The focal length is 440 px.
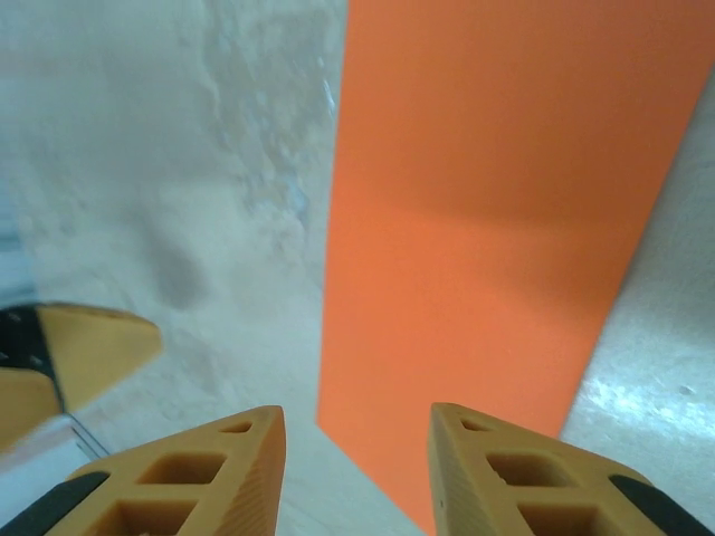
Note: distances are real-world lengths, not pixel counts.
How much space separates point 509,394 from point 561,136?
0.08 metres

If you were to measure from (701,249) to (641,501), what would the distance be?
62 mm

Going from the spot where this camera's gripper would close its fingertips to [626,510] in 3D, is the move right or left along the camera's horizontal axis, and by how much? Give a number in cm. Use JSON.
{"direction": "right", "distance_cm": 3.4}

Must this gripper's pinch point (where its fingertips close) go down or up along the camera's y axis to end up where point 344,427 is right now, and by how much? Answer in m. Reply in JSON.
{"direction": "down", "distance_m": 0.039}

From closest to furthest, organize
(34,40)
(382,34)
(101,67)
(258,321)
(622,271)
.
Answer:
(622,271) → (382,34) → (258,321) → (101,67) → (34,40)

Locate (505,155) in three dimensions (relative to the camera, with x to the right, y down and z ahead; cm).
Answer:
(4.0, -2.9, 11.6)

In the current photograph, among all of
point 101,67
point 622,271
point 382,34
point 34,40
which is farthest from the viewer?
point 34,40

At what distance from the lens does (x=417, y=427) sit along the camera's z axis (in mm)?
167

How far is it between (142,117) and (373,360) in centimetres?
19.0

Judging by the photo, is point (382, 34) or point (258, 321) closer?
point (382, 34)

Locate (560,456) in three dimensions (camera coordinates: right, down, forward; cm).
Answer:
(3.2, 3.0, 6.9)

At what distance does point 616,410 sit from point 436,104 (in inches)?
3.80

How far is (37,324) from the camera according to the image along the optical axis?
227 mm

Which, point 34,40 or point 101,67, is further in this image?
point 34,40

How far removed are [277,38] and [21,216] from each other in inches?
19.97

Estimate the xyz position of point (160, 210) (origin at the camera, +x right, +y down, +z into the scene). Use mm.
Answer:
(-116, -33, 262)

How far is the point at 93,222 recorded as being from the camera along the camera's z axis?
13.75 inches

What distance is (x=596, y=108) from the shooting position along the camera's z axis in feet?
0.33

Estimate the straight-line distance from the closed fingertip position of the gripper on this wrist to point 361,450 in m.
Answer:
0.11

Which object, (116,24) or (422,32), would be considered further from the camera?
(116,24)

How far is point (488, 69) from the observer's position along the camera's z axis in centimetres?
11.3

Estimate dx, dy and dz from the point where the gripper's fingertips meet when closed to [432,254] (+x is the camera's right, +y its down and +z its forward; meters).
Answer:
(0.024, -0.037, 0.047)

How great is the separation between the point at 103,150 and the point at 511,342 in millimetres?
290

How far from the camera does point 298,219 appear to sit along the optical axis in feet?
0.59

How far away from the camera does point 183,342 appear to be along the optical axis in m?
0.29

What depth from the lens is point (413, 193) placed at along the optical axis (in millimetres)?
139

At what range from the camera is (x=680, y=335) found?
101 mm
